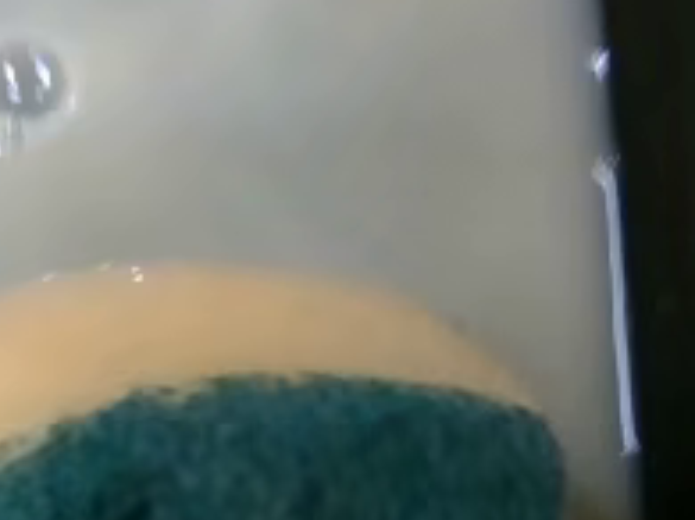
How far away from the viewer does the surface at (347, 65) sit?
a) 0.22m
b) 0.10m
c) 0.15m
=> c
Camera distance of the surface at (162, 240)?
a) 0.05m
b) 0.23m
c) 0.14m
d) 0.08m
=> c
i need the depth for the surface at (169, 76)
a) 0.14m
b) 0.10m
=> a
In three-dimensional space, how far apart are the surface at (654, 471) and the surface at (554, 33)?
a) 0.06m
b) 0.04m
=> a
please estimate depth for the surface at (37, 144)
a) 0.59m
b) 0.14m
c) 0.28m
=> b
